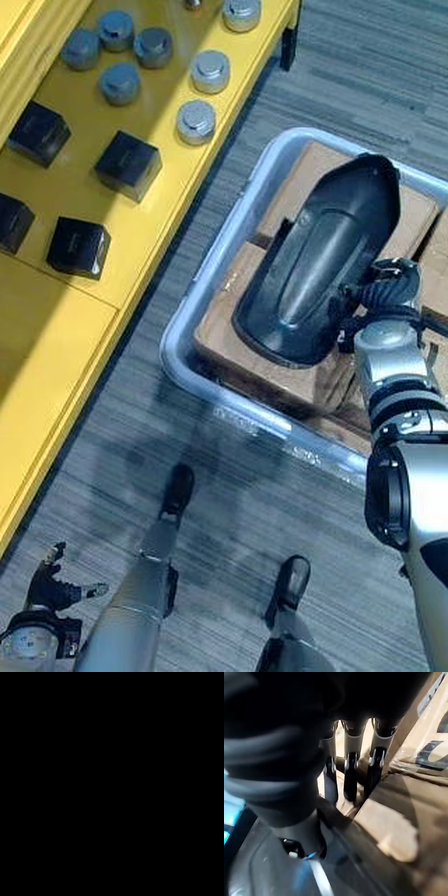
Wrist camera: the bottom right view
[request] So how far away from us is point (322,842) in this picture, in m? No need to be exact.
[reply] 0.09 m.
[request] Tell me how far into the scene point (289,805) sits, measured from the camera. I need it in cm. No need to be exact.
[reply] 7 cm.
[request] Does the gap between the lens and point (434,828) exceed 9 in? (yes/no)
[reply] No.
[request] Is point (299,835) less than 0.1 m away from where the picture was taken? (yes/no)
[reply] Yes.
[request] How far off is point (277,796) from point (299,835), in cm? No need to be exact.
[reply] 3 cm.
